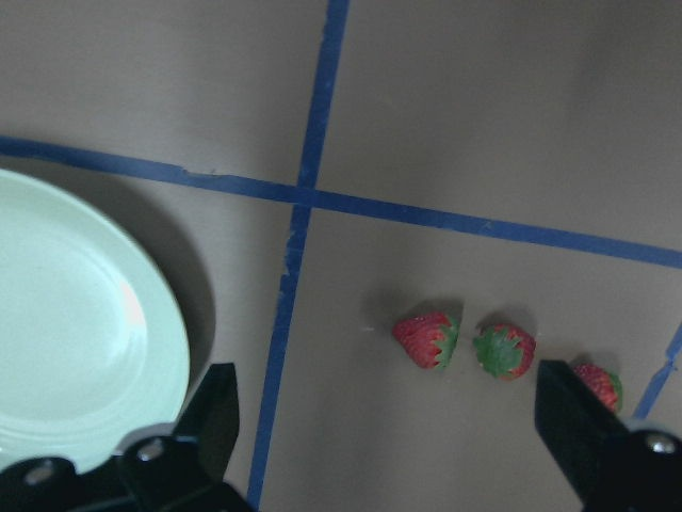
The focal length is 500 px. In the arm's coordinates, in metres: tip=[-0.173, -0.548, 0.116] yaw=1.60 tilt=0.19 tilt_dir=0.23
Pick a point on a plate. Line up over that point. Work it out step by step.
Plate: at (96, 354)
Spot straight below the gripper: (366, 242)
Offset right in the picture: about -0.157 m
Offset up in the picture: about -0.062 m
Picture right, in the arm's axes = (cos(yaw), sin(yaw)) = (cos(1.60), sin(1.60)) = (-0.029, 1.000)
Picture up, in the arm's axes = (-sin(yaw), cos(yaw)) = (-1.000, -0.029)
Move = offset right * picture right + offset up * picture up = -0.157 * (-0.029, 1.000) + (-0.062) * (-1.000, -0.029) = (0.067, -0.155) m
Goal = tip + move = (-0.173, -0.548) + (0.067, -0.155) = (-0.106, -0.703) m
Distance to move = sqrt(0.067^2 + (-0.155)^2) = 0.169 m
Lined up already (within 0.02 m)? 0.169 >= 0.02, so no
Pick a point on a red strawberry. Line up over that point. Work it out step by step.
Red strawberry: at (427, 336)
Spot straight below the gripper: (366, 242)
Offset right in the picture: about 0.032 m
Offset up in the picture: about -0.046 m
Picture right, in the arm's axes = (cos(yaw), sin(yaw)) = (cos(1.60), sin(1.60)) = (-0.029, 1.000)
Picture up, in the arm's axes = (-sin(yaw), cos(yaw)) = (-1.000, -0.029)
Move = offset right * picture right + offset up * picture up = 0.032 * (-0.029, 1.000) + (-0.046) * (-1.000, -0.029) = (0.045, 0.033) m
Goal = tip + move = (-0.173, -0.548) + (0.045, 0.033) = (-0.128, -0.515) m
Distance to move = sqrt(0.045^2 + 0.033^2) = 0.056 m
Lined up already (within 0.02 m)? 0.056 >= 0.02, so no
